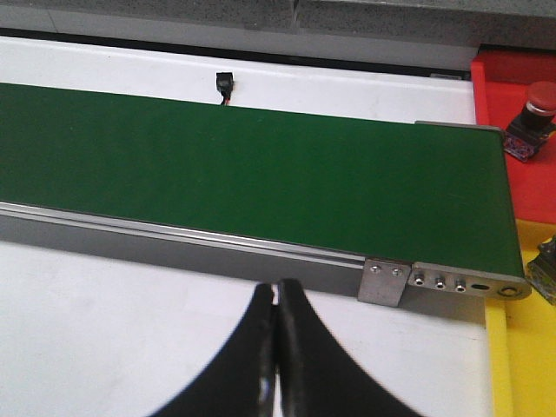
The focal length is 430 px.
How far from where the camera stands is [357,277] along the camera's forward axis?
34.1 centimetres

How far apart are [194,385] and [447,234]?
29.1 cm

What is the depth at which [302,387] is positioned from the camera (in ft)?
0.221

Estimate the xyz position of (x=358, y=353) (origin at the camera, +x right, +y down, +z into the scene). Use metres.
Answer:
(0.066, 0.122, 0.340)

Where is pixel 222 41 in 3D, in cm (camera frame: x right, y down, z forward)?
(-7.1, -21.1, 57.7)

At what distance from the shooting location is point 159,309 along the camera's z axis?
0.371 meters

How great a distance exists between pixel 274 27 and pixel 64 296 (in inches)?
15.03

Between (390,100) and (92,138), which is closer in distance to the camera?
(92,138)

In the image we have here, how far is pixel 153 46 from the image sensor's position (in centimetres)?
61.1

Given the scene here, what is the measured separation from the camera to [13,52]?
626 millimetres

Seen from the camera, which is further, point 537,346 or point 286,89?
point 286,89

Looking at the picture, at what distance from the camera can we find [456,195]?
1.129 feet

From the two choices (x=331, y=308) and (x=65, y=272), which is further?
(x=65, y=272)

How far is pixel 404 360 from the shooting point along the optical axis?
1.097 ft

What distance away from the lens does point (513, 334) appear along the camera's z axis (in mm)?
341

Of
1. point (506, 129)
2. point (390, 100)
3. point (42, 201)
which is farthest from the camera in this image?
point (390, 100)

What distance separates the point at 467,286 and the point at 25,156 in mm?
392

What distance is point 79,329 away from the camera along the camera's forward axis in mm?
364

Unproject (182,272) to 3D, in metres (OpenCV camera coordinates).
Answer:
(-0.085, 0.068, 0.392)

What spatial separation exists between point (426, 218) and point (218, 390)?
0.294m

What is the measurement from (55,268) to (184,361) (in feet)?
0.523

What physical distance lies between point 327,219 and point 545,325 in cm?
19.4

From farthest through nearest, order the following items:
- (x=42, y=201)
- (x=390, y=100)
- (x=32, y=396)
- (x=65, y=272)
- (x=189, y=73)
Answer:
1. (x=189, y=73)
2. (x=390, y=100)
3. (x=65, y=272)
4. (x=42, y=201)
5. (x=32, y=396)
